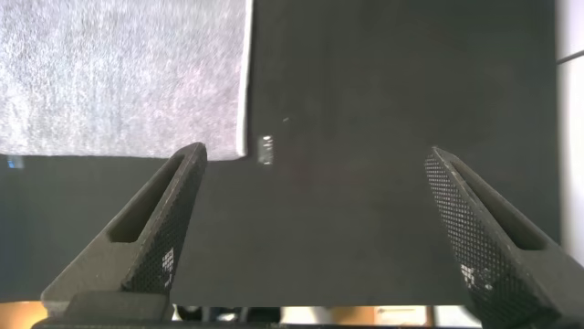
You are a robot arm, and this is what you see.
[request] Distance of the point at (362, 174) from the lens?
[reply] 12.0 in
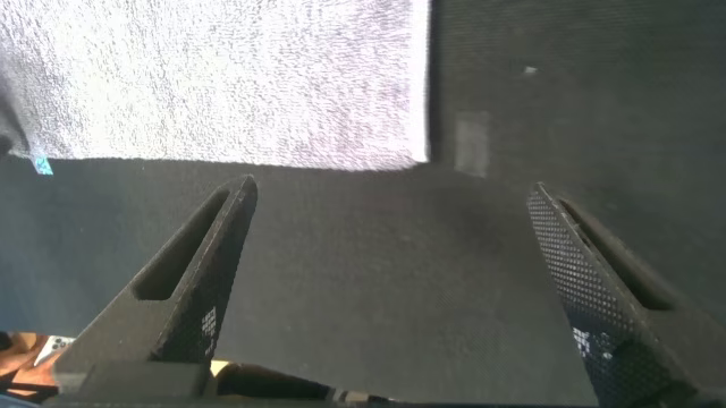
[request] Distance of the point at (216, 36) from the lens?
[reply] 7.5 in
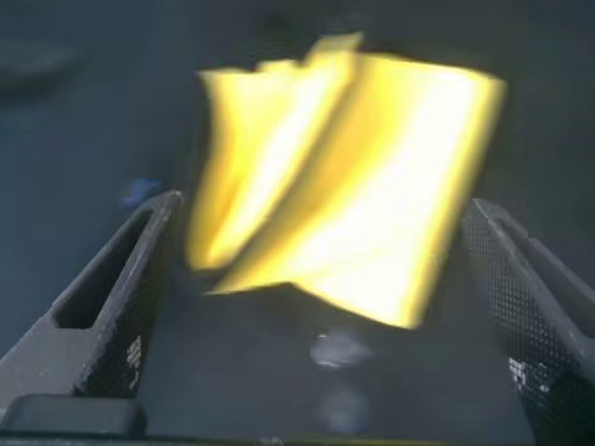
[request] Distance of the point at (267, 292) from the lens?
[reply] 11.0 in
